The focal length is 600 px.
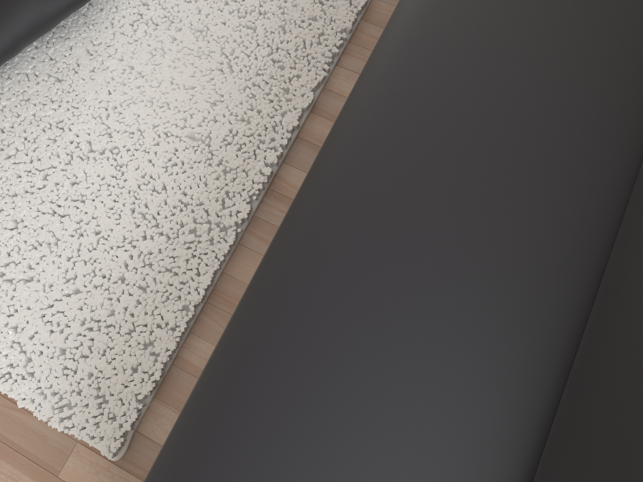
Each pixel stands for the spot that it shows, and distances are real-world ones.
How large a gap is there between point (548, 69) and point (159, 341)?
1108 millimetres

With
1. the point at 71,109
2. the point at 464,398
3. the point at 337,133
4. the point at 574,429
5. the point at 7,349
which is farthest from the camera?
the point at 71,109

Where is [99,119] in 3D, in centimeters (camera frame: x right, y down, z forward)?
(-64, -35, 170)

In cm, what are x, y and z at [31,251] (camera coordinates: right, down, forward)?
(-77, 2, 162)

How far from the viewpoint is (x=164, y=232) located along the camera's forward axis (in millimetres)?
1611

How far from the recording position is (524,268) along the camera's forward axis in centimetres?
108

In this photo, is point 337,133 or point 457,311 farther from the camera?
point 337,133

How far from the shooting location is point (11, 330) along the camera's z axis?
1578mm

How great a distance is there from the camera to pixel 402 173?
44.9 inches

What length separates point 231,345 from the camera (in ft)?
3.61

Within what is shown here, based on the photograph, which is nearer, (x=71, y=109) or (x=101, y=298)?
(x=101, y=298)

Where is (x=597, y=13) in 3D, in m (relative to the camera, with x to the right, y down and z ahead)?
(0.57, -0.47, 1.19)

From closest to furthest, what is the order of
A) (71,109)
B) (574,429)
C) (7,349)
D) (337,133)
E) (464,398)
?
(574,429), (464,398), (337,133), (7,349), (71,109)

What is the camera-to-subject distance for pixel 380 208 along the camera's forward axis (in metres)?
1.13

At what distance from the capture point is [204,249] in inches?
62.7

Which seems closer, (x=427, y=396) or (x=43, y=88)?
(x=427, y=396)

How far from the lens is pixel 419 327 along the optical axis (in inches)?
42.3

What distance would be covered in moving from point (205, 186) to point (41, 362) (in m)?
0.59

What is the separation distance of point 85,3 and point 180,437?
1299mm

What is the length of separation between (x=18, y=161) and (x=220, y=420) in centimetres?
106

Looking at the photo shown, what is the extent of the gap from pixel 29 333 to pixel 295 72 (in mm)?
984

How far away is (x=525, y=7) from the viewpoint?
120cm

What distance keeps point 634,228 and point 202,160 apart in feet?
3.56
